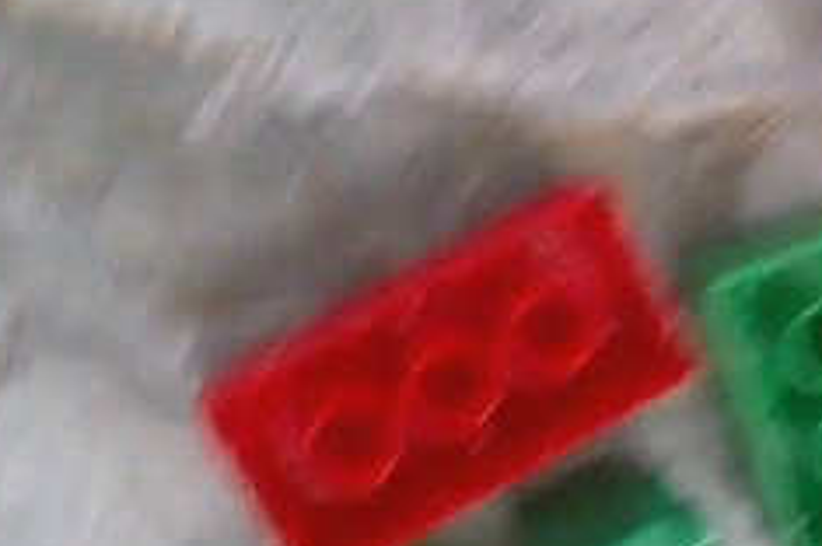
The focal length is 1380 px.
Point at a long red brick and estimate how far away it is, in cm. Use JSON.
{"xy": [445, 383], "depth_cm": 19.5}
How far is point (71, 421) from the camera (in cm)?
20.2
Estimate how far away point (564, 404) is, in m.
0.198
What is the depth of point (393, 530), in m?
0.192
